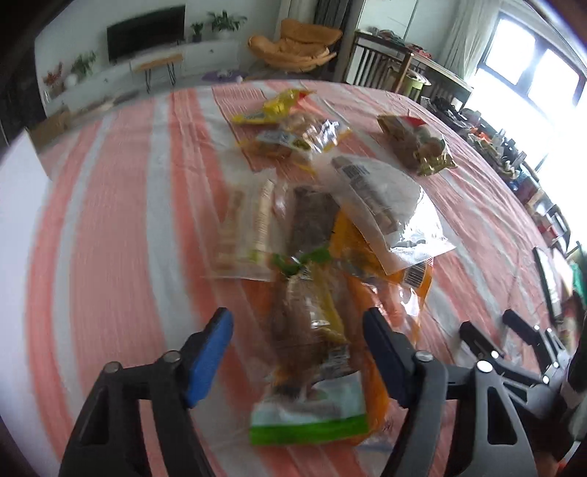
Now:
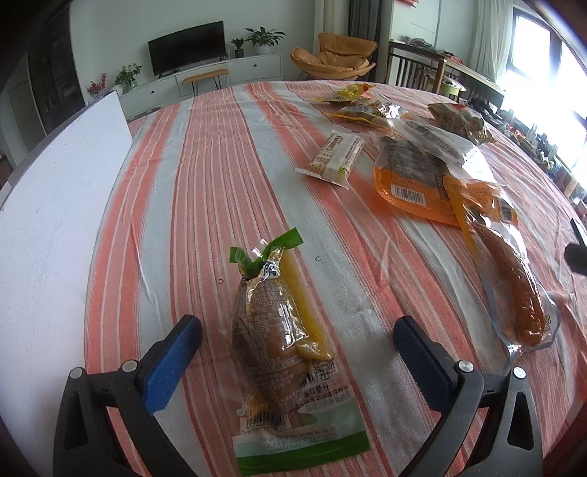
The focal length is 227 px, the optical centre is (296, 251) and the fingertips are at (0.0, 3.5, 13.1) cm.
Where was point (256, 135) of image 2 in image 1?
[151, 187]
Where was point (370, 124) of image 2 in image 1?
[289, 159]
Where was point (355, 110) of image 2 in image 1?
[273, 139]
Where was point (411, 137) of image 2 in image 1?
[333, 185]
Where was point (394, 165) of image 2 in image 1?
[296, 247]
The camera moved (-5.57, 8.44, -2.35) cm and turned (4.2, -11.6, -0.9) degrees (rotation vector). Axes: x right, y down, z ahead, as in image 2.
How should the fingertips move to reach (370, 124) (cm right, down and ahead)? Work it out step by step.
Same point in image 1: (289, 159)
Lens distortion: too large to triangulate
Estimated depth ≈ 23.5 cm
Right of the camera ≈ 9.1 cm
Down from the camera ≈ -15.7 cm
Offset = (right, down, depth) - fingertips = (9.1, -15.7, 23.5) - (0.0, 3.5, 13.1) = (9.1, -19.2, 10.4) cm
If I closed now, would that point be between the fingertips? no
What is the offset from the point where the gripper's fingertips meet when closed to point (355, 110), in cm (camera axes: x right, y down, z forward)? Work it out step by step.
Same point in image 1: (273, 139)
Lens distortion: too large to triangulate
Estimated depth ≈ 24.5 cm
Right of the camera ≈ 7.7 cm
Down from the camera ≈ -18.4 cm
Offset = (right, down, depth) - fingertips = (7.7, -18.4, 24.5) - (0.0, 3.5, 13.1) = (7.7, -21.9, 11.4) cm
If I closed now, would that point be between the fingertips? no
